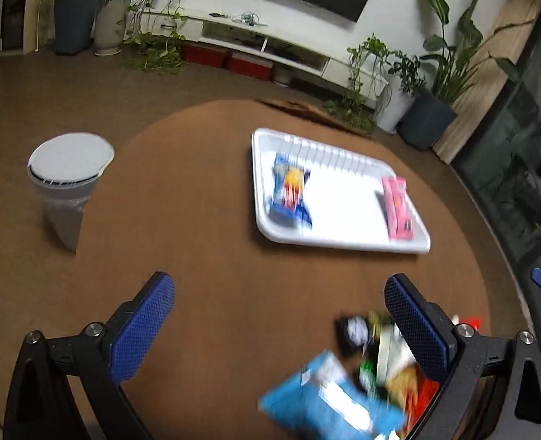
the spot at pixel column 362, row 292 distance from lens: 353 mm
camera-to-spot at pixel column 427, row 272 distance: 423 mm
which farther the spot at pixel column 279, row 336 or the spot at pixel column 261, row 30: the spot at pixel column 261, row 30
the spot at pixel column 437, row 44 depth value: 1420 mm
